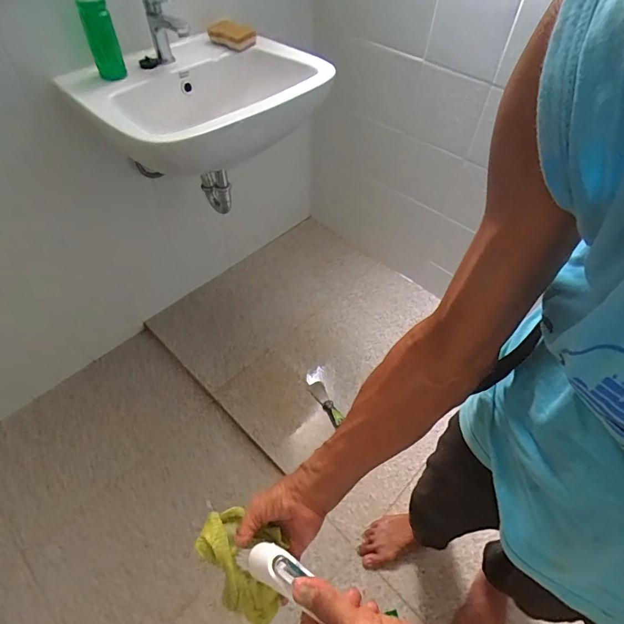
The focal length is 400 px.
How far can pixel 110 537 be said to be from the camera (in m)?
1.015

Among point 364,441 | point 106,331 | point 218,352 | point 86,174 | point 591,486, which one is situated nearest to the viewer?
point 591,486

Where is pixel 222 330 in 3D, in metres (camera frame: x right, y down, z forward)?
(-0.317, 0.064, 1.427)

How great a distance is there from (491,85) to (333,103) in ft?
1.311

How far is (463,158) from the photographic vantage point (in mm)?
1138

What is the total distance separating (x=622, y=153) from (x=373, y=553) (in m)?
1.069

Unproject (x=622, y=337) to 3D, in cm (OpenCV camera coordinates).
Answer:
(16.7, 1.4, 21.7)

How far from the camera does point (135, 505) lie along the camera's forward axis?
105.8cm

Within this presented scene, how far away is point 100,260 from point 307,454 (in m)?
0.937

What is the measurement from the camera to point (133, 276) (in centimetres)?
149.6

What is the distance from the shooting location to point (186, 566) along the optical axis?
100.2 centimetres

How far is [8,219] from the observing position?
104.6cm

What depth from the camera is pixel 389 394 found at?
0.402m

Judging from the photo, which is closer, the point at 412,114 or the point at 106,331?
the point at 412,114

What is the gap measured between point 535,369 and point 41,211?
1.200 meters

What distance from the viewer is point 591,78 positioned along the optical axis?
0.550 feet

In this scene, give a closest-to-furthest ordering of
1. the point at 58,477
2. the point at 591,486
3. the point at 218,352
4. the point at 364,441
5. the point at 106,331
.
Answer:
the point at 591,486 < the point at 364,441 < the point at 58,477 < the point at 218,352 < the point at 106,331

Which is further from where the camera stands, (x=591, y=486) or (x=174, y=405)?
(x=174, y=405)

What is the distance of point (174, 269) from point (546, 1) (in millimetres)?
1355

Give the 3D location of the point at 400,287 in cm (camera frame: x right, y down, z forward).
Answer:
(35.8, -9.9, 162.2)

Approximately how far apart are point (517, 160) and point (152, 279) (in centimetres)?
150.8

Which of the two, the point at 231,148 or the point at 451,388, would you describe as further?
the point at 231,148

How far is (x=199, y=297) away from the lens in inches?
59.34
